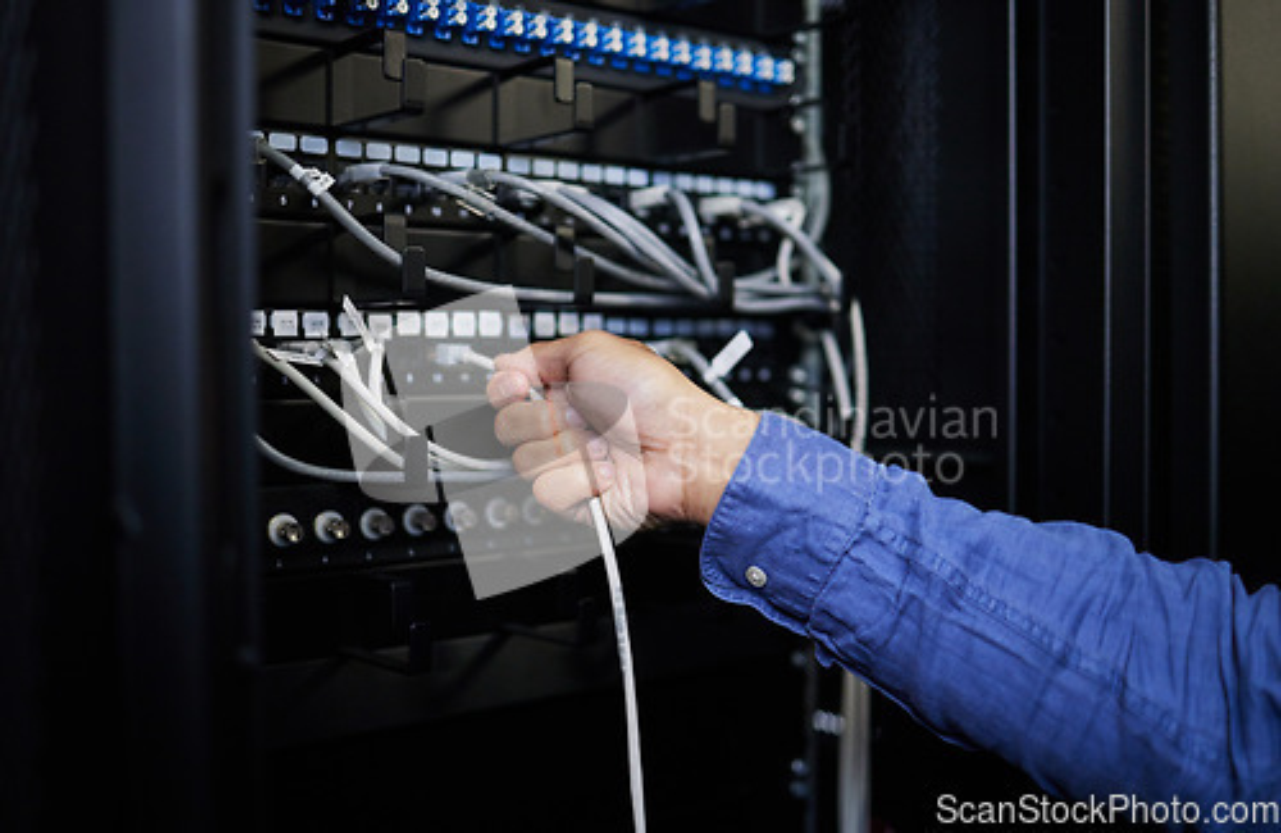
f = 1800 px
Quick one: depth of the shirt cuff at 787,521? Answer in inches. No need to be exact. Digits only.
34
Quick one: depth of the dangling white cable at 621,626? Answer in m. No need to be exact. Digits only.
0.87
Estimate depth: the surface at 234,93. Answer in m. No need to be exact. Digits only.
0.61
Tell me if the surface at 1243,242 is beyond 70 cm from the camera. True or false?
true
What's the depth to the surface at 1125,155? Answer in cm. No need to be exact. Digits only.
95
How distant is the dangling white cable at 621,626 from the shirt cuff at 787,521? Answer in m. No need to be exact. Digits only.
0.10
